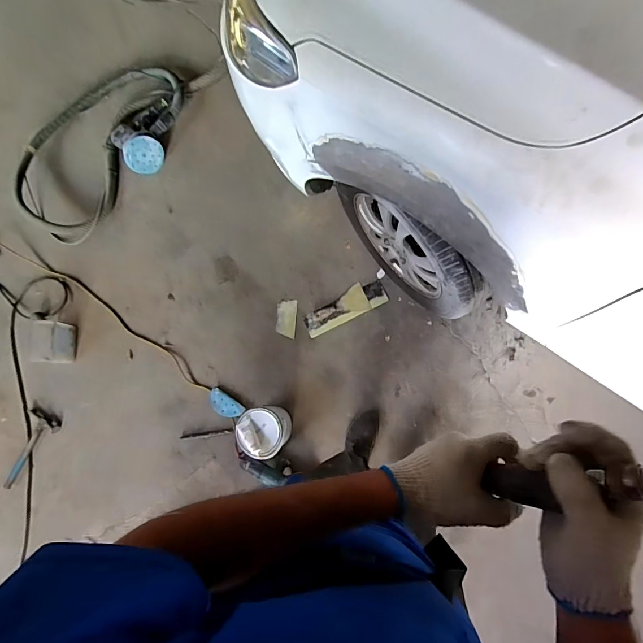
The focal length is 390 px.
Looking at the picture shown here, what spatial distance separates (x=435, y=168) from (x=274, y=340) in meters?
0.88

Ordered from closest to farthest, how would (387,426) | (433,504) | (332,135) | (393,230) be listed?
(433,504), (332,135), (393,230), (387,426)

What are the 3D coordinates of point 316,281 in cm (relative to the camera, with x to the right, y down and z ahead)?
(-1.1, -13.4, 143.7)

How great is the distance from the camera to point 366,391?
1.33 meters

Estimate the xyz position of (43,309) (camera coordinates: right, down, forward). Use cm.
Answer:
(-101.7, -3.0, 151.3)

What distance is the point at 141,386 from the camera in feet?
4.74

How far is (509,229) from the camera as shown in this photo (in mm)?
672

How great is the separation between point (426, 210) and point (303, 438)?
87.4 centimetres

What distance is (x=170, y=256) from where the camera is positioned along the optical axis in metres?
1.53

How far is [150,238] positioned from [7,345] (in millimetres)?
677

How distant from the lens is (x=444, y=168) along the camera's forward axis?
681 millimetres

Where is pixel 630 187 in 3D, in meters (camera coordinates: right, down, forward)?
(0.420, -0.177, 0.517)

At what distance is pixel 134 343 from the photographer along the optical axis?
4.866 ft

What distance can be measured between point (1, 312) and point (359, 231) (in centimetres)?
134.7

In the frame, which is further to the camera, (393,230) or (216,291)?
(216,291)

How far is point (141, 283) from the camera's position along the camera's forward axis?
1.53 m

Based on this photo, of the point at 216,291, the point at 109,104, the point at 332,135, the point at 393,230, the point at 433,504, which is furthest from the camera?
the point at 109,104

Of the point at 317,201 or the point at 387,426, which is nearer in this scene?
the point at 387,426

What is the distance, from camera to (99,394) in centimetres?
146.5

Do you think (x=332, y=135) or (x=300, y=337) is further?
(x=300, y=337)

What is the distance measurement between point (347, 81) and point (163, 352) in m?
1.11

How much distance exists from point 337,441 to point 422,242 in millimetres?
738

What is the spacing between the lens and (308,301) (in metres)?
1.43
